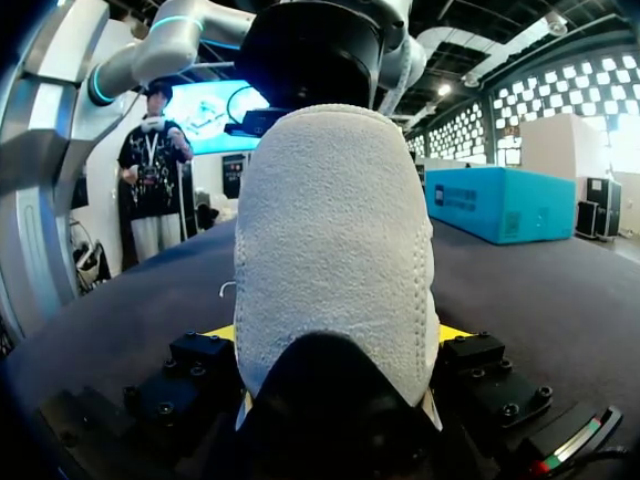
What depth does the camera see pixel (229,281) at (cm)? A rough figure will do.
26

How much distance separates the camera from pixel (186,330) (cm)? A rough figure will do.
16

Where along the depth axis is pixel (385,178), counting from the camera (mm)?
56

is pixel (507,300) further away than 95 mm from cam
yep

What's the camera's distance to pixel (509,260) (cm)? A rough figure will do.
26

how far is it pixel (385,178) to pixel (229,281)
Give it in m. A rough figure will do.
0.25

